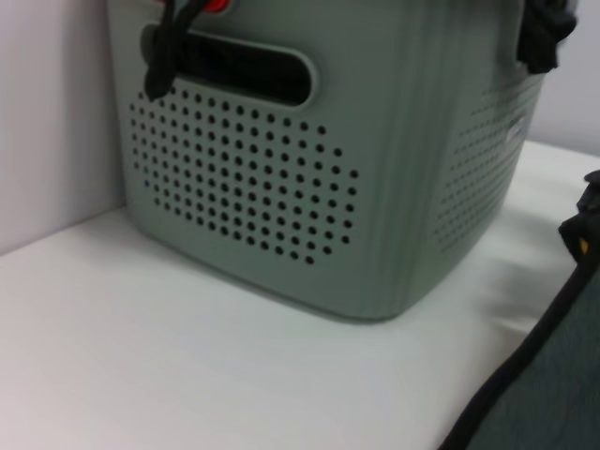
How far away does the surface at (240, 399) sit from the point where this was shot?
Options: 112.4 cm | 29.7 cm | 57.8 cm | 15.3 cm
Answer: 29.7 cm
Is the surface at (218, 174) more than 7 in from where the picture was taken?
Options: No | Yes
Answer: Yes
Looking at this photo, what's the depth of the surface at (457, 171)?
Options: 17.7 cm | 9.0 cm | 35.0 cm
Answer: 35.0 cm
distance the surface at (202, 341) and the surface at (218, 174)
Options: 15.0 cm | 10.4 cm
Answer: 10.4 cm
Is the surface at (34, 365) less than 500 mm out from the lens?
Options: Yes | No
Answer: Yes
